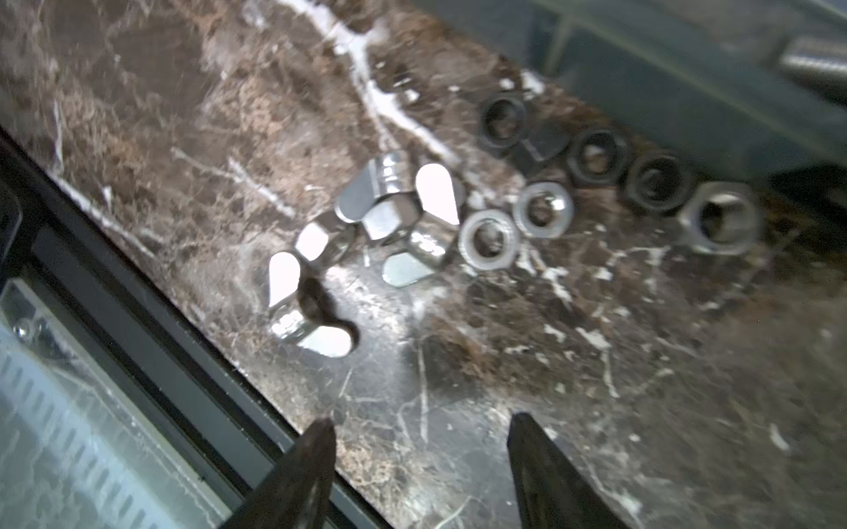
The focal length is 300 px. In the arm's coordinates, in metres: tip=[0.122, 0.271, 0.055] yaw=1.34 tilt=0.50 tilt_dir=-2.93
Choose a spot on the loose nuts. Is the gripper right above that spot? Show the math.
Loose nuts: at (541, 210)
Spot straight below the gripper: (441, 374)
Error right in the image: about 0.042 m
Error up in the image: about 0.069 m
Image right, in the arm's axes = (cos(yaw), sin(yaw)) = (cos(1.34), sin(1.34)) = (0.229, 0.973)
Image up, in the arm's axes = (-sin(yaw), cos(yaw)) = (-0.973, 0.229)
Move = error right * image right + error up * image up = 0.042 * (0.229, 0.973) + 0.069 * (-0.973, 0.229) = (-0.058, 0.057) m
Target = tip + move = (0.122, 0.271) + (-0.058, 0.057) = (0.064, 0.328) m
Distance to move = sqrt((-0.058)^2 + 0.057^2) = 0.081 m
Lined up (within 0.02 m)? 0.081 >= 0.02, so no
